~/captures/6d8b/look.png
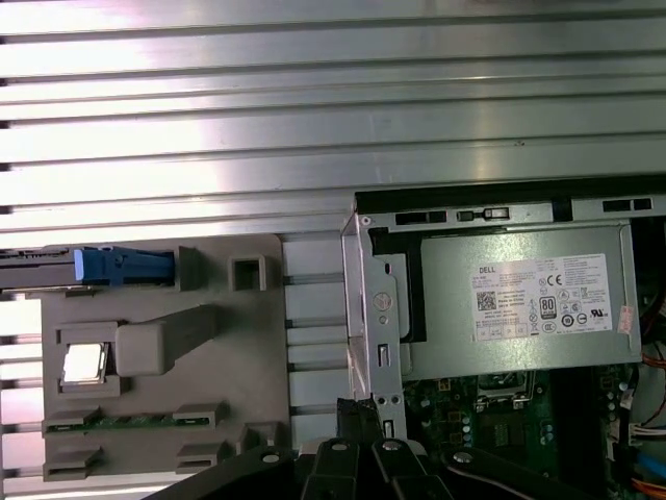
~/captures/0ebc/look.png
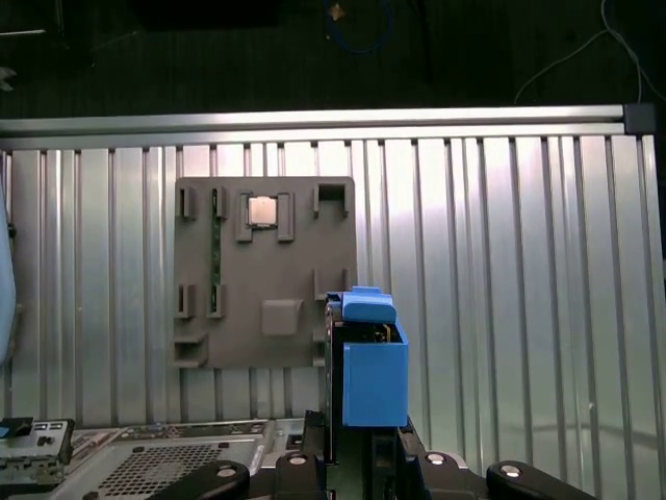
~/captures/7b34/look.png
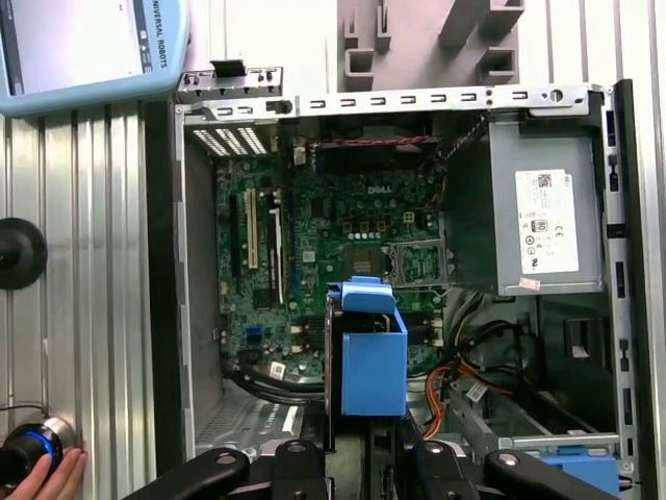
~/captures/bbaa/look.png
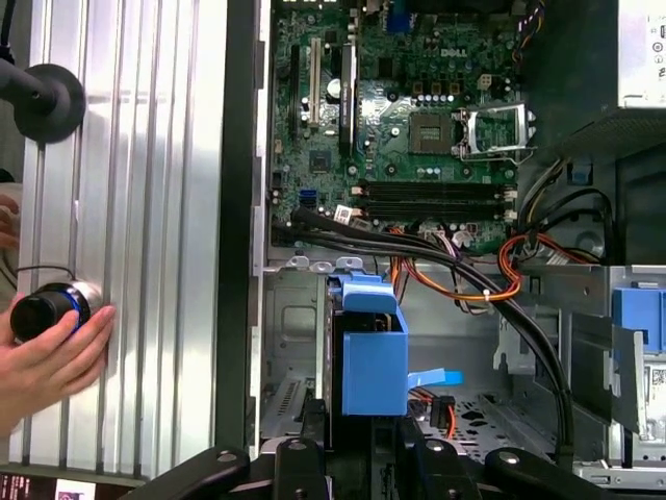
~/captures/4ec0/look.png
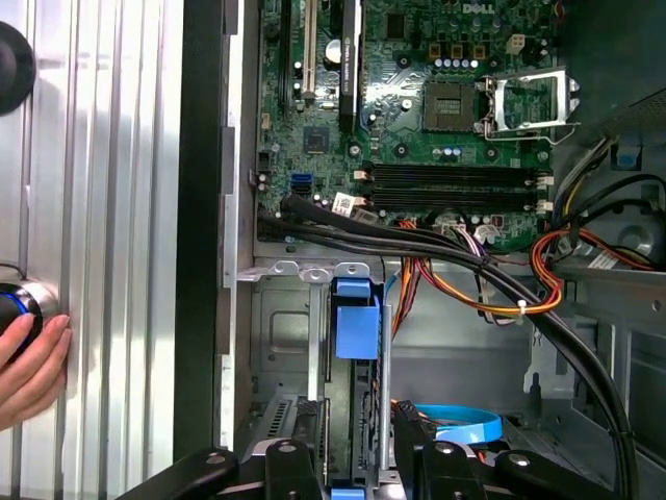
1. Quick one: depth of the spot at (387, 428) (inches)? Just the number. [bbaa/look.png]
5.0
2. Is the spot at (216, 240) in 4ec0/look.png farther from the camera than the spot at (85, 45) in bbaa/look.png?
No.
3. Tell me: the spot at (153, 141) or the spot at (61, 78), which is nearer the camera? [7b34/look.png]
spot at (153, 141)
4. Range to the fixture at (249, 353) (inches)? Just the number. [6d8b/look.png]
14.6
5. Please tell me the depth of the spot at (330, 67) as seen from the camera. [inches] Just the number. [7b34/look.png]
18.7
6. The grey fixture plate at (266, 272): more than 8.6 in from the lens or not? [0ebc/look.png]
Yes.
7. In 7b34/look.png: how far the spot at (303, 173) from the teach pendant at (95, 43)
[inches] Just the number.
10.8
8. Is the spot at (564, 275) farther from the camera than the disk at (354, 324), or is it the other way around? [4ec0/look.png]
spot at (564, 275)
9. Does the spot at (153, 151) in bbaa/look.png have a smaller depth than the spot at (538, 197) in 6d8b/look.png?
No.
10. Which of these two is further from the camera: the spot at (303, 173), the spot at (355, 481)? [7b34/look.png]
spot at (303, 173)
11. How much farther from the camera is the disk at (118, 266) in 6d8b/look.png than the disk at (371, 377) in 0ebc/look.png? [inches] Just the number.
4.9
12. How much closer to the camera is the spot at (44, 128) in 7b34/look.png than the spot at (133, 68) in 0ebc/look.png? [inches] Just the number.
30.9
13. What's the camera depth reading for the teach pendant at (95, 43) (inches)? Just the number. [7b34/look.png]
17.9
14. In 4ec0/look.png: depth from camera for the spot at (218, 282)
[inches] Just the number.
7.5
